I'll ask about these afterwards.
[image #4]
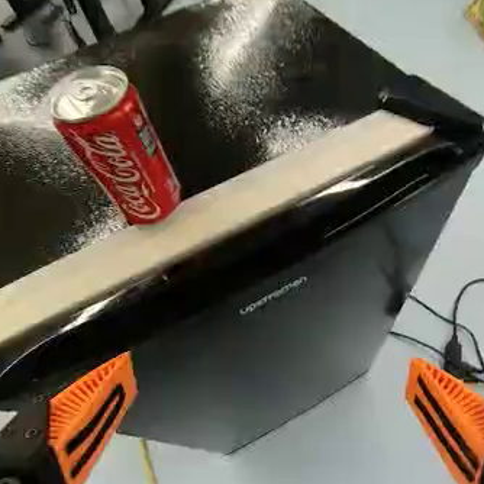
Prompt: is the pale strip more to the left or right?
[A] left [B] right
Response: A

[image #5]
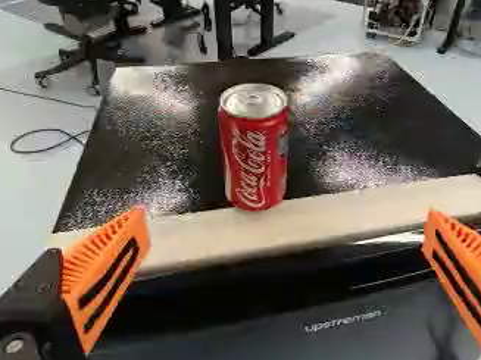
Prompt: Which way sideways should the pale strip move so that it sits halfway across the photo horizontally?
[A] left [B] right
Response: A

